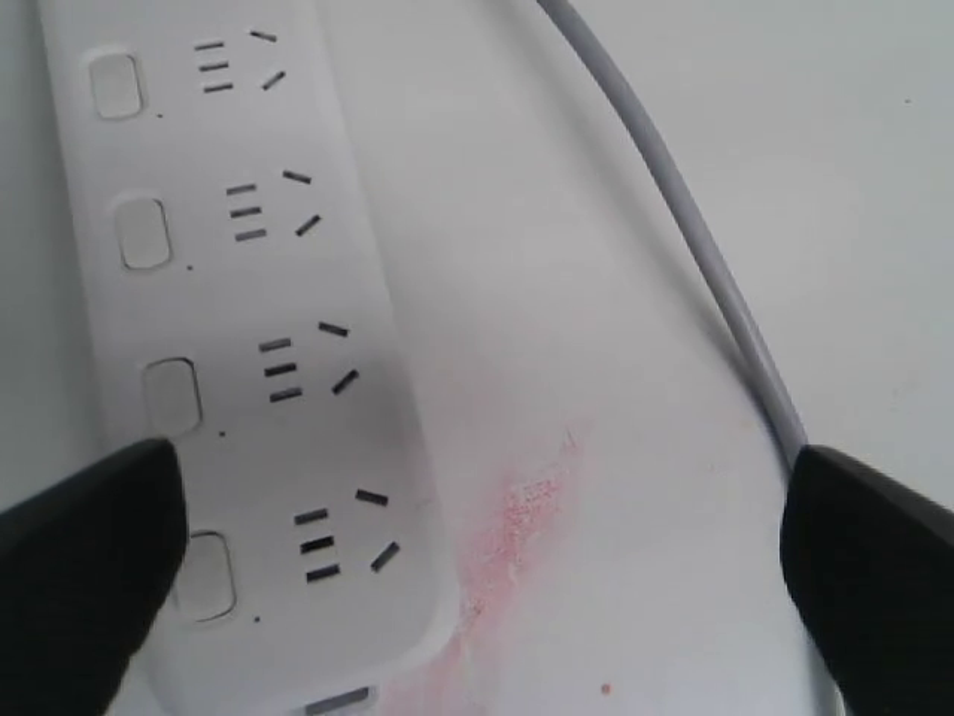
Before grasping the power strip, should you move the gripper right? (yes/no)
no
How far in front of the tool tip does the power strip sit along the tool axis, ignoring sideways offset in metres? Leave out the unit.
0.066
